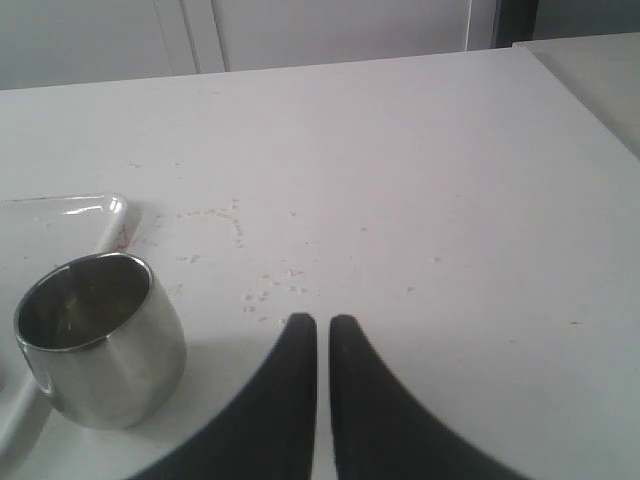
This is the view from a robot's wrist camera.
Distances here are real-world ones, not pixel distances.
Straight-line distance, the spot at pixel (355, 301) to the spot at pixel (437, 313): 2.2 inches.
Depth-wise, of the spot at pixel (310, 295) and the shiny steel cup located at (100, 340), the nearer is the shiny steel cup located at (100, 340).
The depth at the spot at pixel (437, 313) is 13.1 inches.
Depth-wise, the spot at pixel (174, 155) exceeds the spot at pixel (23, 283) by 5.9 inches.
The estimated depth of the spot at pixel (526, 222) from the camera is 15.9 inches.
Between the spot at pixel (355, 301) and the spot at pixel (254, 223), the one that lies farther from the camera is the spot at pixel (254, 223).
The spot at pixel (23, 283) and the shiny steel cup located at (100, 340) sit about 7.4 inches from each other.
